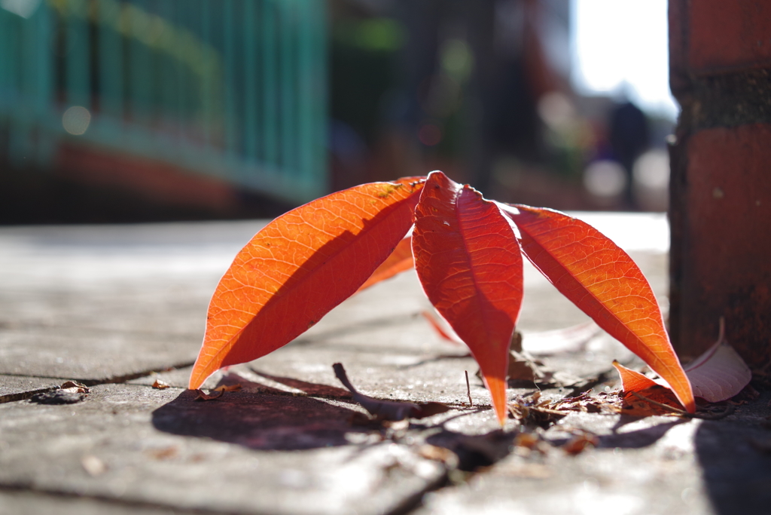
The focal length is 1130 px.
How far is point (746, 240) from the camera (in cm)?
32.3
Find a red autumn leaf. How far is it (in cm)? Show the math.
Position in the image: (470, 274)
Edge pixels: (440, 171), (503, 424)
Apparent span = √((503 - 440)² + (424 - 171)²) = 261 px
True span ≈ 5.8 cm
Distance from the camera = focal length · true span / apparent span = 1130 · 5.8 / 261 = 25.1 cm
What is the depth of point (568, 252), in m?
0.266
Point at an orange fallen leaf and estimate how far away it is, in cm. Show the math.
Position in the image: (302, 270)
Edge pixels: (189, 386), (411, 180)
Apparent span = √((411 - 189)² + (386 - 180)²) = 303 px
True span ≈ 7.3 cm
Distance from the camera = focal length · true span / apparent span = 1130 · 7.3 / 303 = 27.2 cm
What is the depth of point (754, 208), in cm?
32.0
